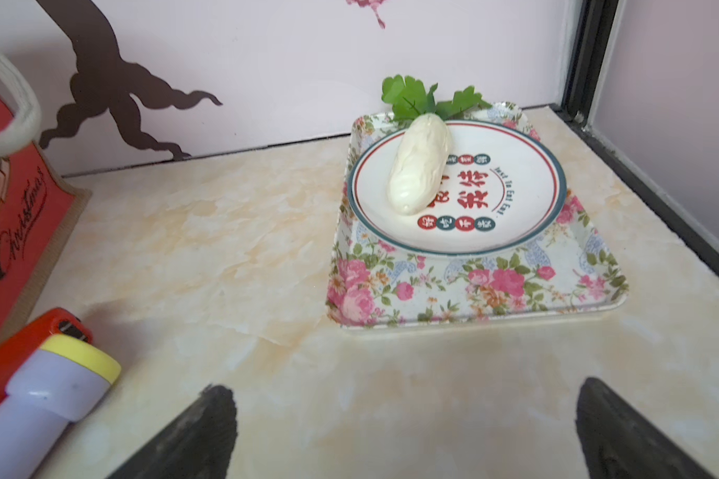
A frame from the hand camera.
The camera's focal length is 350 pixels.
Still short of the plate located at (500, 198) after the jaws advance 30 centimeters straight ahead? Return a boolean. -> false
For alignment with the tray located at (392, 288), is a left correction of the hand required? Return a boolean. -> true
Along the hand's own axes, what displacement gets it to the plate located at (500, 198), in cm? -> Go 8.7 centimeters right, 5.6 centimeters down and 23.7 centimeters forward.
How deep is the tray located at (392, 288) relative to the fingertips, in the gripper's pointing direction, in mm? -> The tray located at (392, 288) is 159 millimeters ahead.
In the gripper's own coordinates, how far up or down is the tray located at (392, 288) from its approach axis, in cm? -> The up/down move of the end effector in its own frame that lines it up with the tray located at (392, 288) is 9.2 centimeters down.
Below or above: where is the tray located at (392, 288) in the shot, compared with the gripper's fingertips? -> The tray located at (392, 288) appears above the gripper's fingertips in the shot.
